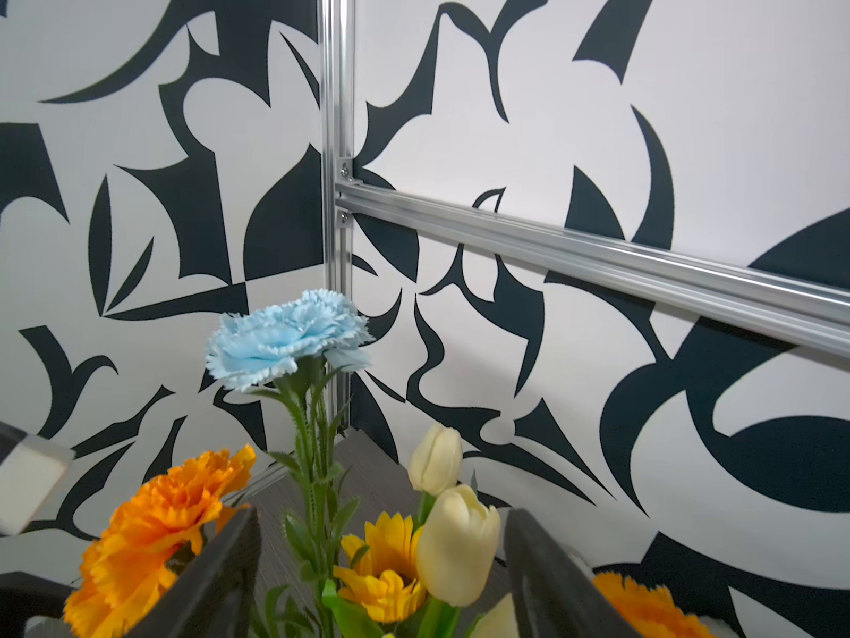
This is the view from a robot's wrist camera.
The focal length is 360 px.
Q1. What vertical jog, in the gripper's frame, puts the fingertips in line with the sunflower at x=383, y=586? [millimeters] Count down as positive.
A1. 106

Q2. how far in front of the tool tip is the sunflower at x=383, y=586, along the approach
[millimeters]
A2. 44

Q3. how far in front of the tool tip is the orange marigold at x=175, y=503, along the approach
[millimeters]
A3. 34

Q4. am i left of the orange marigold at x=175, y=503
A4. nope

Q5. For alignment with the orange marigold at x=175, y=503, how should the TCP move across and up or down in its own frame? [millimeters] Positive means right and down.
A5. [-90, 36]

